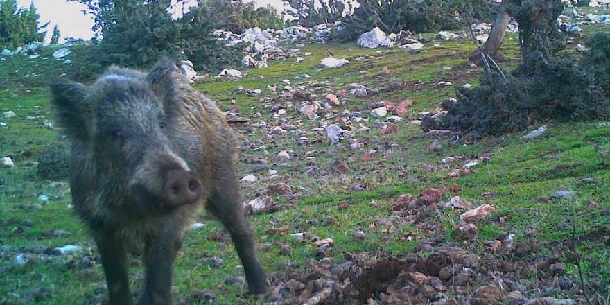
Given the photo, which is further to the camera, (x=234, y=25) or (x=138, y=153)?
(x=234, y=25)

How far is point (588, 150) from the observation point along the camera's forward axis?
689cm

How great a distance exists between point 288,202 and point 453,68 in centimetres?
992

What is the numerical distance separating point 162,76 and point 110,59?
16.5 meters

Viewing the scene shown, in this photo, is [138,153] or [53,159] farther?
[53,159]

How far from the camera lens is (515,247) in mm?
4383

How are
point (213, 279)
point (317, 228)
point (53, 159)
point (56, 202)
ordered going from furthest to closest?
point (53, 159) > point (56, 202) > point (317, 228) > point (213, 279)

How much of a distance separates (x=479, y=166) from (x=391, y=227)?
7.44ft

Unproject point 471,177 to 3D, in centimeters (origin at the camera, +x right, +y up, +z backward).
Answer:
(179, -27, -686)

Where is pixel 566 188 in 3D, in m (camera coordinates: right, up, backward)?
(2.32, -0.32, -5.65)

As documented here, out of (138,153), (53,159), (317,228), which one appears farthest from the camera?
(53,159)

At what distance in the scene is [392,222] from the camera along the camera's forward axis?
571cm

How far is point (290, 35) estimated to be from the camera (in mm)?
28734

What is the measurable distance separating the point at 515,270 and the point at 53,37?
31.4 meters

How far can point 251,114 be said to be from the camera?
1393 cm

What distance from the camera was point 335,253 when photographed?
5.13m

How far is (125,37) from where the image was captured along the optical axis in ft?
67.2

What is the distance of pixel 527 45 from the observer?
11.0m

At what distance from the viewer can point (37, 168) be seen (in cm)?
930

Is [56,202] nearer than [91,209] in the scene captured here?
No

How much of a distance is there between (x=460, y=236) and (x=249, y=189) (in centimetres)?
355

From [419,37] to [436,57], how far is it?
4220 mm

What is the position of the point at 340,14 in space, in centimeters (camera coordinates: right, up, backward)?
(182, 713, -3309)
